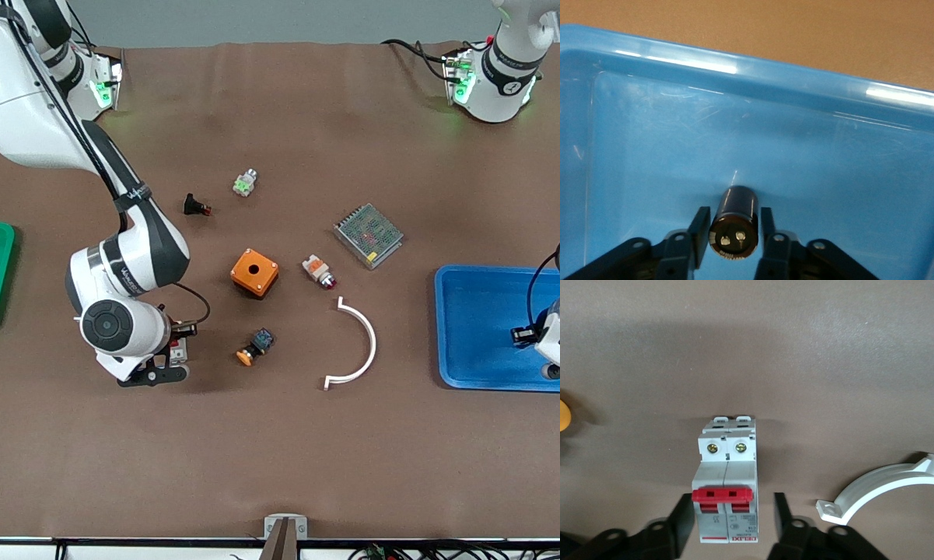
vertical offset, wrist-cam image, gripper line to the circuit breaker near 725,484
A rough figure will do.
0.03 meters up relative to the gripper axis.

